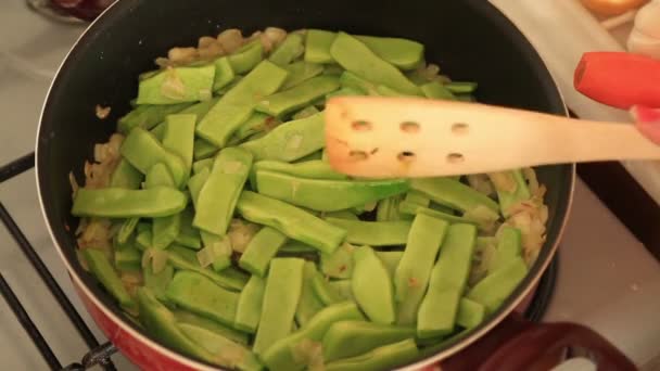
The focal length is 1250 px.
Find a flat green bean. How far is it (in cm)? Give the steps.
Position in the image: (326, 188)
Endpoints: (257, 188), (405, 191)
Size in the image = sqrt((405 - 257)^2 + (191 - 188)^2) = 148 px
Physical size: about 6.7 cm
Distance from the camera = focal length * physical size / size in the image = 1250 * 6.7 / 148 = 56.6 cm
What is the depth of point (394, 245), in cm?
57.1
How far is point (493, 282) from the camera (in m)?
0.541
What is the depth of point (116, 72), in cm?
60.3
